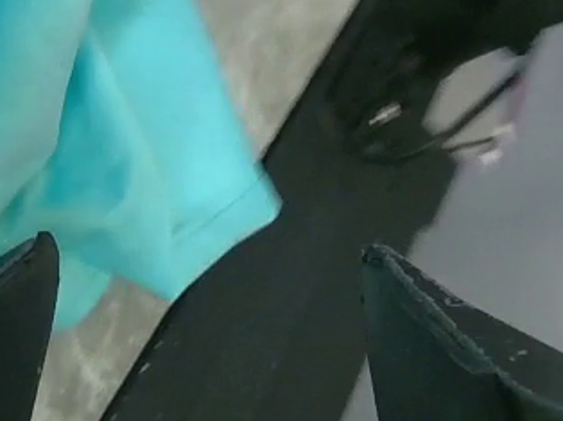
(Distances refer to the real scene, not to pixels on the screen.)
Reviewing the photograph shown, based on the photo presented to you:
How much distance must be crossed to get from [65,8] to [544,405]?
0.17 meters

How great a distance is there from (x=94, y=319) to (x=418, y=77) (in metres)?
0.27

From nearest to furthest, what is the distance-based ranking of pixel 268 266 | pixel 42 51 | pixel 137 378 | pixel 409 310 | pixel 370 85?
pixel 409 310
pixel 42 51
pixel 137 378
pixel 268 266
pixel 370 85

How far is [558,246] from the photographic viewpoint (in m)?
0.55

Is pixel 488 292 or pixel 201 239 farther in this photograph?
pixel 488 292

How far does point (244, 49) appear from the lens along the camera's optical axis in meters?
0.40

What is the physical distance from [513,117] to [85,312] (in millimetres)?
373

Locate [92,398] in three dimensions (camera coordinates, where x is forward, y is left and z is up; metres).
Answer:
(0.313, 0.085, -0.084)

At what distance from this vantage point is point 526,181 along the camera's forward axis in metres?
0.54

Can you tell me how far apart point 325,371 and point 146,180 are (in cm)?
16.0

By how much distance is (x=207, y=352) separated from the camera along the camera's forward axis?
349mm

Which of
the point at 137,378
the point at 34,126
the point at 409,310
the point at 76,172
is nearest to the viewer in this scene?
the point at 409,310

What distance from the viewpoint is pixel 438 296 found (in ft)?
0.37

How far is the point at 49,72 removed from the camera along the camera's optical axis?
214 millimetres

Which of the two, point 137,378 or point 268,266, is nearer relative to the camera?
point 137,378

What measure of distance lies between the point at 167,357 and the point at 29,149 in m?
0.14

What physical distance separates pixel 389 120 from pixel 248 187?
5.13 inches

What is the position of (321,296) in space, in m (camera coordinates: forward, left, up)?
(0.399, -0.022, -0.048)

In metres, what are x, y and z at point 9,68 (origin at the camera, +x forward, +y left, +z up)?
(0.209, 0.083, 0.043)

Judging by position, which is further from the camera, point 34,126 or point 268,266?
point 268,266

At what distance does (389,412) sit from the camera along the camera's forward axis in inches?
5.03

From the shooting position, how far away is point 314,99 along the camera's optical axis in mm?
425

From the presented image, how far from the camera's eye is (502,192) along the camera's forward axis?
1.717ft
